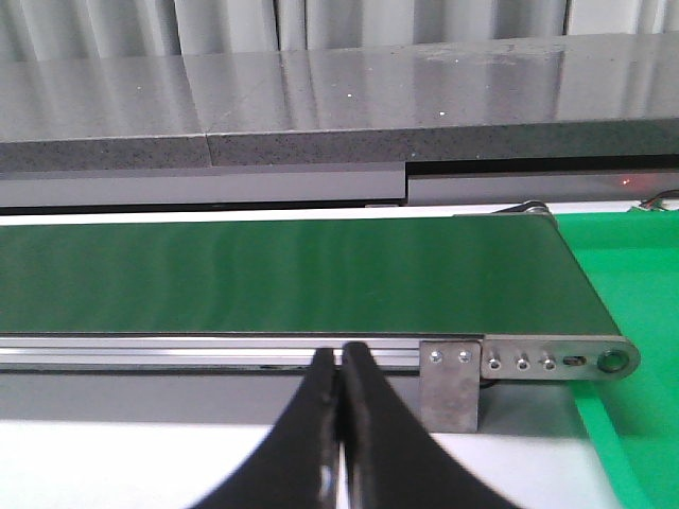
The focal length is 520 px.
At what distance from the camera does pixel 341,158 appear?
22.6 inches
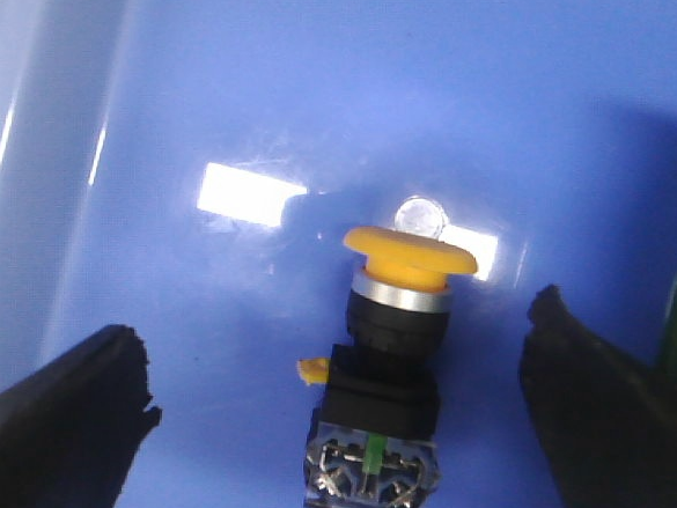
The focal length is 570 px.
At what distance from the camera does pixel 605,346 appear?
4.3 inches
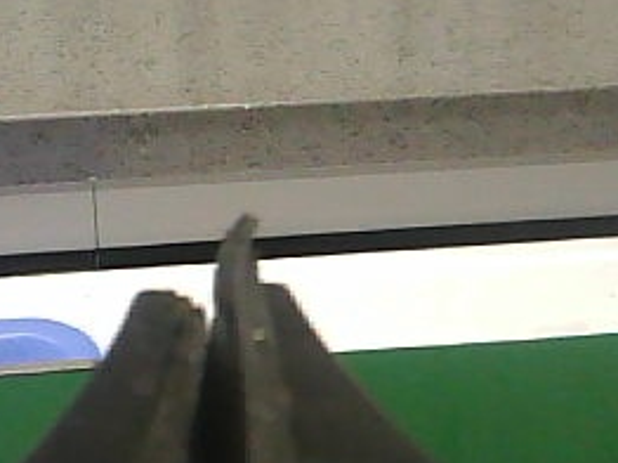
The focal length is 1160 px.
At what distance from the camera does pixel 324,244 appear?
25.0 inches
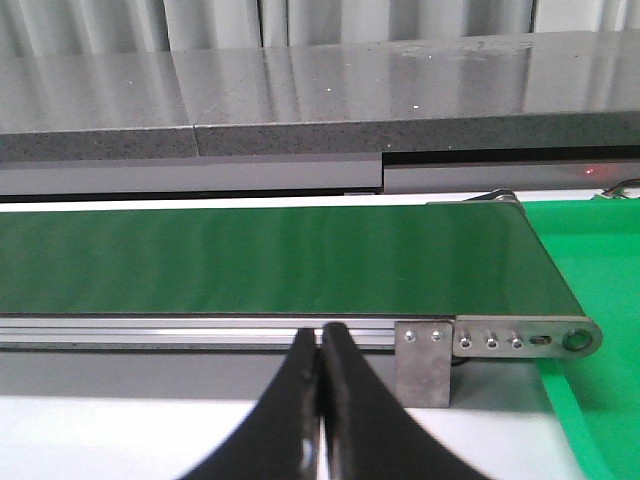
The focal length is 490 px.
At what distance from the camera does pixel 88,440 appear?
12.3 inches
